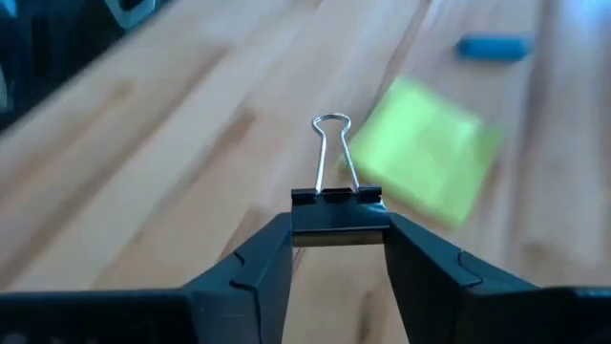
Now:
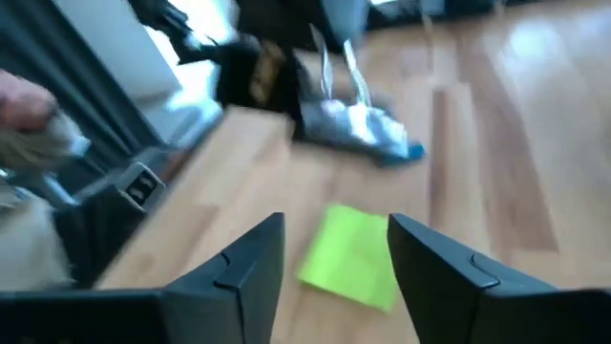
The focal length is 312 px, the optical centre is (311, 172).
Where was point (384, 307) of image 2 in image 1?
[455, 219]
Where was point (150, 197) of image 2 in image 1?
[137, 8]
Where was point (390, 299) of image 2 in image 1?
[464, 210]
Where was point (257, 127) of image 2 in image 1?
out of view
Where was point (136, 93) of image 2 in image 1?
out of view
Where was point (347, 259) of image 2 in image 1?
[414, 151]
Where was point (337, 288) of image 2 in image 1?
[396, 182]
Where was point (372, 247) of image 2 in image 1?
[448, 146]
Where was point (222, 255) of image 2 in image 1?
on the gripper
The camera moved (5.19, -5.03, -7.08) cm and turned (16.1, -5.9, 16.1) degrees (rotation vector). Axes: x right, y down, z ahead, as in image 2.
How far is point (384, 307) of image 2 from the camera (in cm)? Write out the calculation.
In image 1: (455, 219)
Lens distortion: small
Corrected for the turn = (455, 219) rotated by (-16.1, 5.9, -16.1) degrees = (529, 266)
Shift in x = 529 − 384 = 145 px
Pixels from centre = 529 − 311 = 218 px
Depth = (focal length × move right − pixels from centre × move ahead) / shift = (312 × 5.19 − 218 × (-7.08)) / 145 = (1619.28 − (-1543.44)) / 145 = 3162.72 / 145 = 21.8 cm
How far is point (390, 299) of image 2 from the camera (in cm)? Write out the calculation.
In image 1: (464, 210)
Lens distortion: small
Corrected for the turn = (464, 210) rotated by (-16.1, 5.9, -16.1) degrees = (535, 253)
Shift in x = 535 − 390 = 145 px
Pixels from centre = 535 − 311 = 224 px
Depth = (focal length × move right − pixels from centre × move ahead) / shift = (312 × 5.19 − 224 × (-7.08)) / 145 = (1619.28 − (-1585.92)) / 145 = 3205.2 / 145 = 22.1 cm
